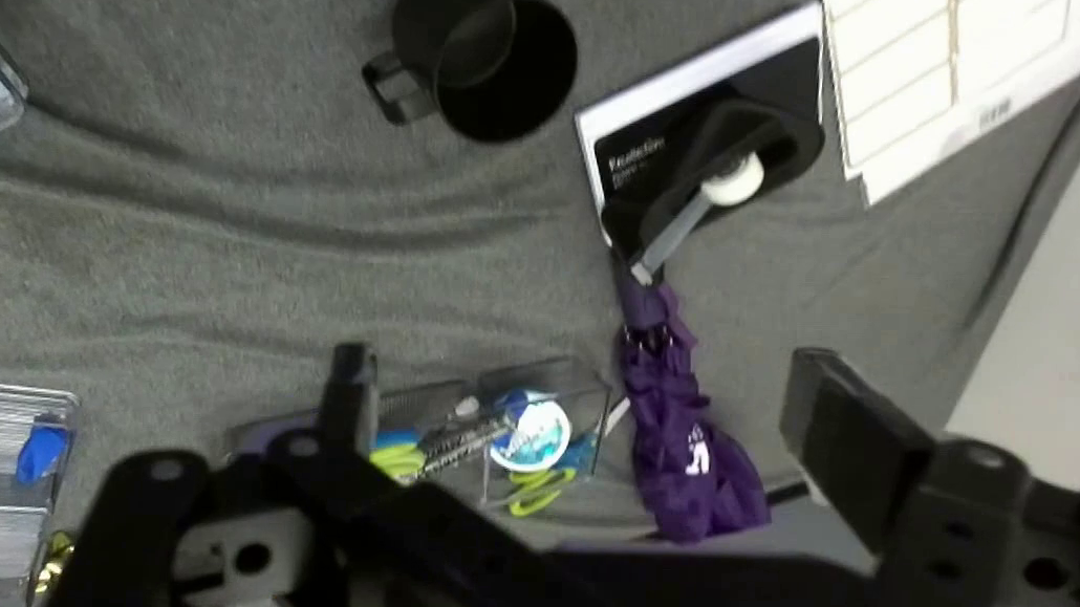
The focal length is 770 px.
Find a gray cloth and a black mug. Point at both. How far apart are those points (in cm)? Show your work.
Gray cloth: pixel (204, 226), depth ≈ 50.7 cm
Black mug: pixel (483, 80), depth ≈ 47.1 cm
Difference in the image plane ≈ 20.2 cm
Depth difference = 50.7 - 47.1 = 3.6 cm
Total distance = sqrt(difference in the image plane^2 + depth difference^2) = sqrt(20.2^2 + 3.6^2) = 20.5 cm
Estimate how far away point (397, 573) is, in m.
0.087
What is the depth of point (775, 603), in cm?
8.7
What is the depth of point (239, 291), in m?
0.556
